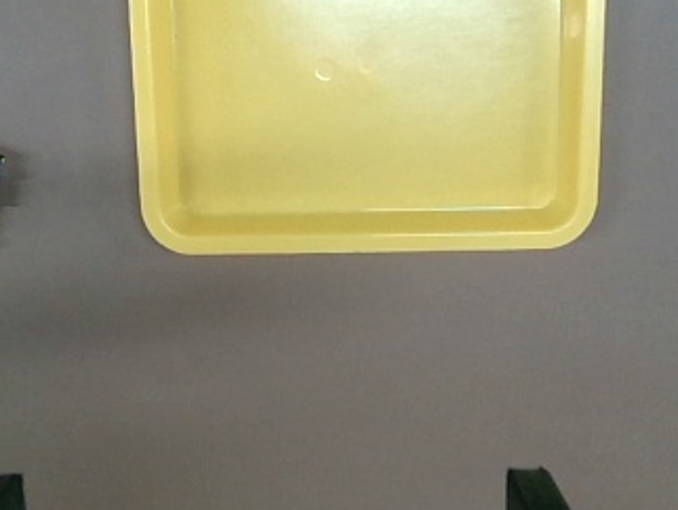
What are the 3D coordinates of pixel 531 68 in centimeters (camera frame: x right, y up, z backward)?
(14.1, 13.7, -59.2)

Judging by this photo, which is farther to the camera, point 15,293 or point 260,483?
point 260,483

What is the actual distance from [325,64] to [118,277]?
0.750 ft

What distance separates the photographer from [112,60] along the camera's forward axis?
1.933ft

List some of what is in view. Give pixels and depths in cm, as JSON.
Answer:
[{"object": "yellow tray", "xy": [369, 57], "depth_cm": 58.9}]

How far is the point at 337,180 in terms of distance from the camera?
0.612 meters

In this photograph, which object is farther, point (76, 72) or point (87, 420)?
point (87, 420)

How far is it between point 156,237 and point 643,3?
1.284 ft

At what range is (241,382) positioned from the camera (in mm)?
656

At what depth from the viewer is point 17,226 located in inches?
24.50

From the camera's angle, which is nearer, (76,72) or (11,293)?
(76,72)

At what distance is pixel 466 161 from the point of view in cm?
60.9

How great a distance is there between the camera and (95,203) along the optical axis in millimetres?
617

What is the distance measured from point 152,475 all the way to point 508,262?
1.097ft

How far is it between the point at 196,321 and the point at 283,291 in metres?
0.072

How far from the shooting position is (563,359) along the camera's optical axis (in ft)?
2.135

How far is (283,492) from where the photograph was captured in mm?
681

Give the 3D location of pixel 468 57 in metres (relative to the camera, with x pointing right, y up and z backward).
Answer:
(0.094, 0.144, -0.589)
